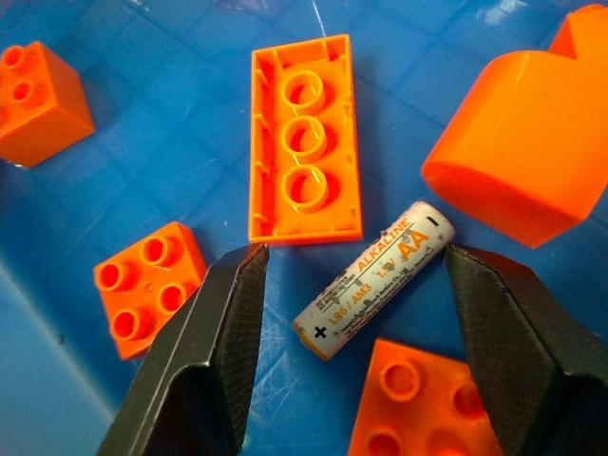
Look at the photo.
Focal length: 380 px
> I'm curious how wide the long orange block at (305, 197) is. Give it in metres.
around 0.031 metres
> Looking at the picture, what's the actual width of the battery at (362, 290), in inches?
around 0.5 inches
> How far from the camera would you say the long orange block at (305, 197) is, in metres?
around 0.112 metres
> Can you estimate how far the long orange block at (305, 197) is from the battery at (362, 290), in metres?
around 0.033 metres
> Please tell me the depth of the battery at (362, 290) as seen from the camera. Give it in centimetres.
around 9.7 centimetres
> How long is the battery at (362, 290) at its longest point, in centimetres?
around 4.9 centimetres
